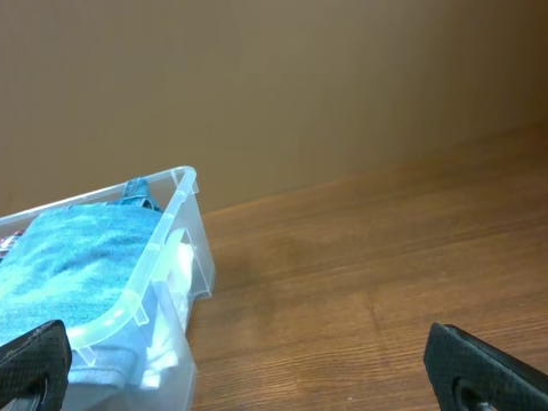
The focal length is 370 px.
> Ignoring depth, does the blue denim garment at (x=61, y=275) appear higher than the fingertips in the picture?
Yes.
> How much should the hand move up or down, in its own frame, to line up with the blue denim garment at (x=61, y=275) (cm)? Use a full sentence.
In the gripper frame, the vertical correction needed to align with the blue denim garment at (x=61, y=275) is 12.3 centimetres down.
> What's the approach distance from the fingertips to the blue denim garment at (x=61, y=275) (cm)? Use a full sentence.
Along where the gripper points, the separation between its tips and the blue denim garment at (x=61, y=275) is 19.9 centimetres.
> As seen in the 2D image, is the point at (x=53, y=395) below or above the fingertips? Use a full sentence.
In the 2D image, the point at (x=53, y=395) is below the fingertips.
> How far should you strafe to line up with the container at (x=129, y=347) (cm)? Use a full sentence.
For the fingers to line up with the container, the hand should shift 8.5 centimetres to the left.
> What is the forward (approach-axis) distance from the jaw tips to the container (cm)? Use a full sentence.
For the fingertips to be even with the container, the arm must advance 11.0 centimetres.
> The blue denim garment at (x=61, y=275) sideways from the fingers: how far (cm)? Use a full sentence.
With respect to the gripper tips, the lateral displacement of the blue denim garment at (x=61, y=275) is 17.6 centimetres to the left.
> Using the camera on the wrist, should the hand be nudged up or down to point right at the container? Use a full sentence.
Aiming the end effector at the container requires, in the camera image, a move down.
